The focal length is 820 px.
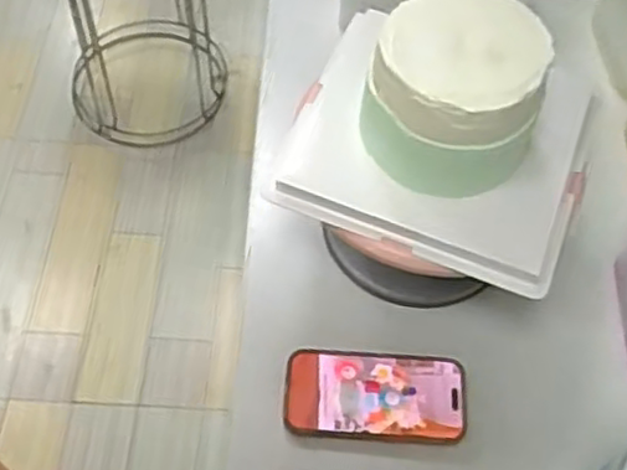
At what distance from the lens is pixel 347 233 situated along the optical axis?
0.632 meters

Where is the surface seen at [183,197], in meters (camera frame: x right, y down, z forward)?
(-0.271, -0.078, 1.697)

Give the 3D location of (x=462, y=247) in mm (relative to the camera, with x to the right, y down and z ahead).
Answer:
(112, 9, 613)

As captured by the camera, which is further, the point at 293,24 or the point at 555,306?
the point at 293,24

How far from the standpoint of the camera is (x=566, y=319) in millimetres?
755

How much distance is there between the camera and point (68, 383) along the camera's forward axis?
1.484 meters

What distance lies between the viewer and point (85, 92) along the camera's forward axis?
5.797 feet

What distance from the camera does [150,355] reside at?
1.525 metres

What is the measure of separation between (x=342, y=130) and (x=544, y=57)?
0.170m

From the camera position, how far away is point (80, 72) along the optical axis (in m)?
1.758

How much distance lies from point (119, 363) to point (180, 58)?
741mm

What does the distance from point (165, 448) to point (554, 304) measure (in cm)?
91.5

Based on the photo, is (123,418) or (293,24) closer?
(293,24)

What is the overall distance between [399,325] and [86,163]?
1.170m

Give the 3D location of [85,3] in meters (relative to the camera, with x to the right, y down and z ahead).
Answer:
(-0.477, -0.485, 1.693)

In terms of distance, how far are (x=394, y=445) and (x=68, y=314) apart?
103.5cm

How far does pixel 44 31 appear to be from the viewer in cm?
188.0

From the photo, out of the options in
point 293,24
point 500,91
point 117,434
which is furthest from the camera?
point 117,434

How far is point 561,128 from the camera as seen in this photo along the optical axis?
0.661 meters

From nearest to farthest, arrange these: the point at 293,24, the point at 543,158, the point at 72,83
the point at 543,158
the point at 293,24
the point at 72,83

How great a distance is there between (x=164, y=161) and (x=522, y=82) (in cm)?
127.0

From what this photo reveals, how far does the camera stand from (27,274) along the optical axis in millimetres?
1603

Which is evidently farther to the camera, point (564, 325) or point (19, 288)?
point (19, 288)
